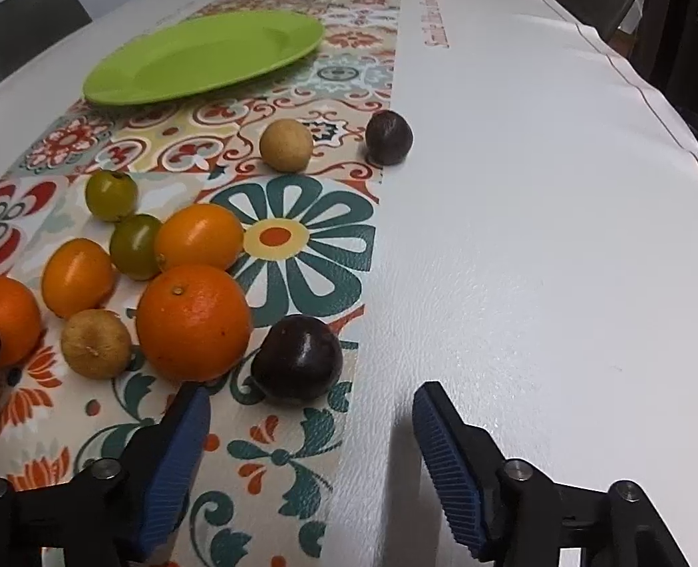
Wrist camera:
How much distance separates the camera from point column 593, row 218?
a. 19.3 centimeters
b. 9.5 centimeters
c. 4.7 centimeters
a
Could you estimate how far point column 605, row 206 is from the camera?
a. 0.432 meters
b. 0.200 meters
b
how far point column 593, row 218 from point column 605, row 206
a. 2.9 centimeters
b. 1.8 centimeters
b
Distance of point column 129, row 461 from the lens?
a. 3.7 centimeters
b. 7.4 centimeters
b
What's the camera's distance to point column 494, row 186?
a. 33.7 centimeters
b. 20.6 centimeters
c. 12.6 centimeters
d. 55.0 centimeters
b
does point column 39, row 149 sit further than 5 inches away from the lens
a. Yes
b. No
a
